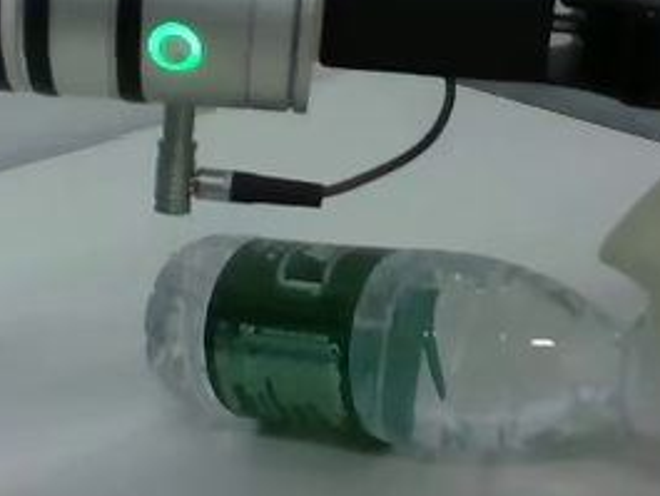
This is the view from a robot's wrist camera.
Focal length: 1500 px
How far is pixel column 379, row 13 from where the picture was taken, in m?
0.369 m
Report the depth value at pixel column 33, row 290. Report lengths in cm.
65.5 cm
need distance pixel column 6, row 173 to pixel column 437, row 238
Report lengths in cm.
29.4 cm
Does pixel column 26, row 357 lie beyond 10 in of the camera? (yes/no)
yes
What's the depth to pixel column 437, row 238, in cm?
64.9 cm
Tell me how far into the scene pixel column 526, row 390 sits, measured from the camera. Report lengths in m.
0.439 m
